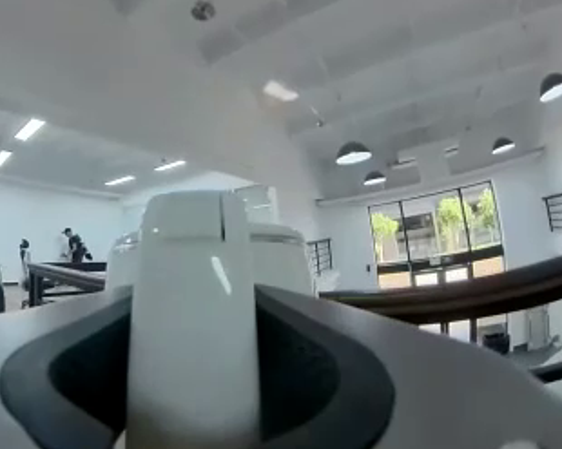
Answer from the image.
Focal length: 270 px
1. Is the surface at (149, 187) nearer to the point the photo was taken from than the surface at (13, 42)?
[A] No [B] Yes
A
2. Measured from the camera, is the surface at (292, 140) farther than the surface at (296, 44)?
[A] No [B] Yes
B
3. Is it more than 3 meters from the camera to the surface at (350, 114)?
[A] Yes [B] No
A
